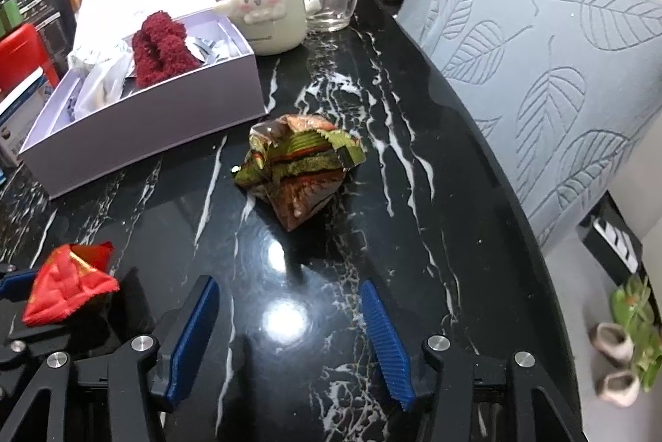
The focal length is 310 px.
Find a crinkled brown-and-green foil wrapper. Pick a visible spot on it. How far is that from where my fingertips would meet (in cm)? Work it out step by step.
Where the fingertips would meet: at (292, 285), depth ≈ 12.9 cm
Crinkled brown-and-green foil wrapper: at (298, 161), depth ≈ 13.6 cm
Ahead = object depth - fingertip depth = 13.6 - 12.9 = 0.7 cm
Right of the fingertips ≈ 0.2 cm
Down from the fingertips ≈ -5.3 cm
Straight-line distance = √(ahead² + right² + down²) = √(0.7² + 0.2² + (-5.3)²) = 5.3 cm
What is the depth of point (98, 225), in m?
0.200
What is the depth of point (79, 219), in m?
0.207
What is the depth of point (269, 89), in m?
0.286
